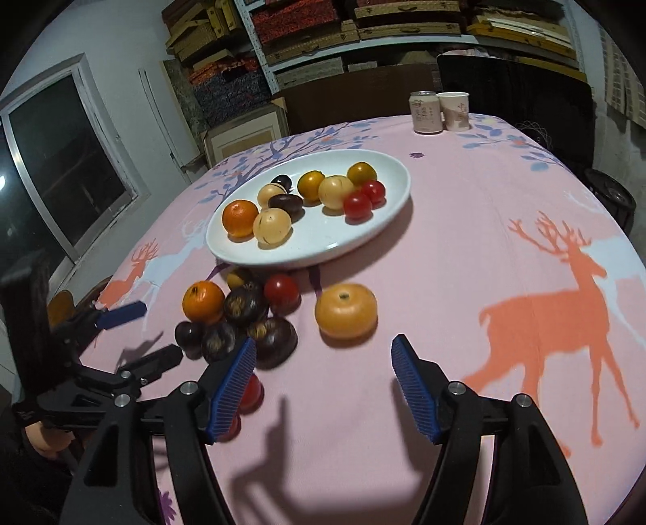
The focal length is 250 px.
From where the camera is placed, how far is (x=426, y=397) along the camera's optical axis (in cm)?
7.2

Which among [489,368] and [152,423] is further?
[489,368]

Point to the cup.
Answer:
[455, 111]

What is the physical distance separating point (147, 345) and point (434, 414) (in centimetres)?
29.3

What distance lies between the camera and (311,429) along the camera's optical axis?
0.14 m

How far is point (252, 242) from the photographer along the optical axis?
0.29 meters

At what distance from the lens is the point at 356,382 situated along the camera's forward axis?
0.502 feet

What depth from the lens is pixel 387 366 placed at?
154 mm

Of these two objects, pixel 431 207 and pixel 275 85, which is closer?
pixel 431 207

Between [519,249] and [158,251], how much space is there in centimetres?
52.1

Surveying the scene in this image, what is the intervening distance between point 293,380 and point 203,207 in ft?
1.37

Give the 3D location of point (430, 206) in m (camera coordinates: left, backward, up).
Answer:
(-0.120, -0.256, 0.078)

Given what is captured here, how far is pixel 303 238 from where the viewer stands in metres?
0.26

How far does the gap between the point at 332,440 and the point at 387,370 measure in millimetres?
59

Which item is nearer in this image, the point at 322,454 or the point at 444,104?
the point at 322,454

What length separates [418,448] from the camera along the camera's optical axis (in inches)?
4.37

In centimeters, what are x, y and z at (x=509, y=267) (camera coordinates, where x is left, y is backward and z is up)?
(-15.9, -17.1, 0.7)

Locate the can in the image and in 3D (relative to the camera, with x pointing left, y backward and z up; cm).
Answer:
(426, 112), at (-20.3, -38.9, 32.7)

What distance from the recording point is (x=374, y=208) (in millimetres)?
266
